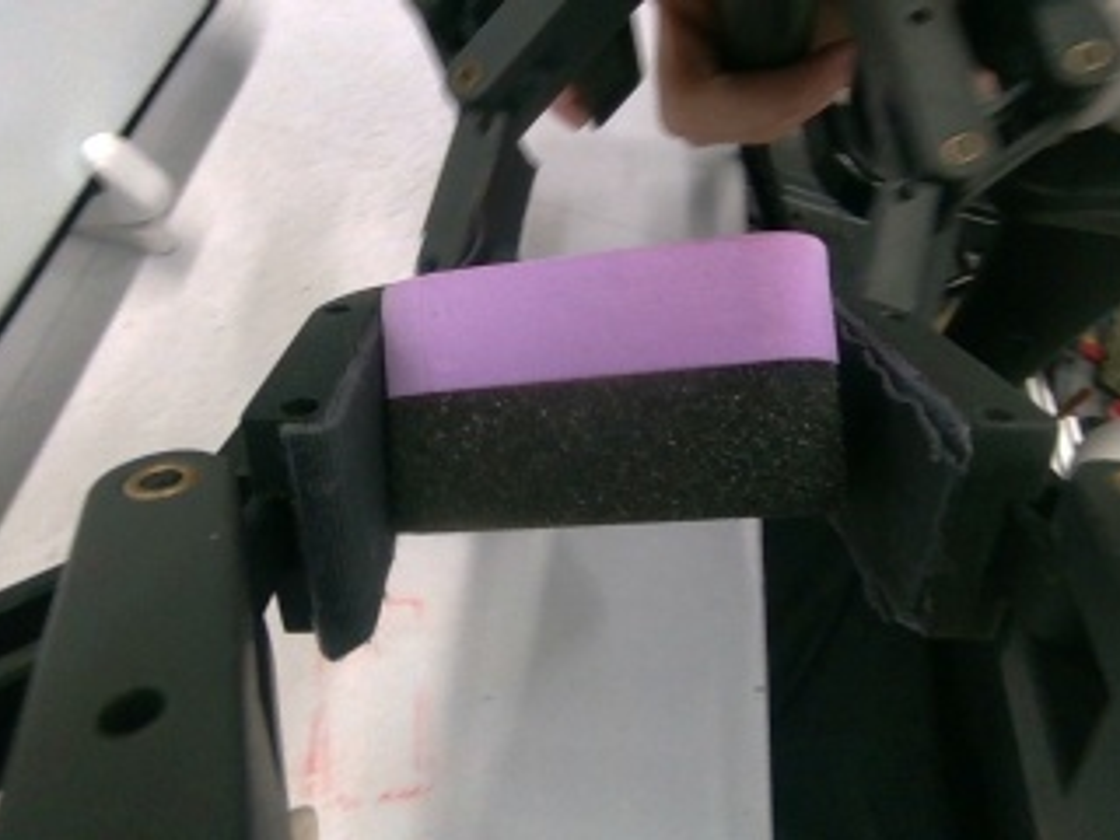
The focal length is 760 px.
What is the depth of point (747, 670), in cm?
20.0
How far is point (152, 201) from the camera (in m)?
0.199
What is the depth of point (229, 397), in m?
0.201
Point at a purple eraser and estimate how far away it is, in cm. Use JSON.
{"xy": [698, 306], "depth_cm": 9.4}
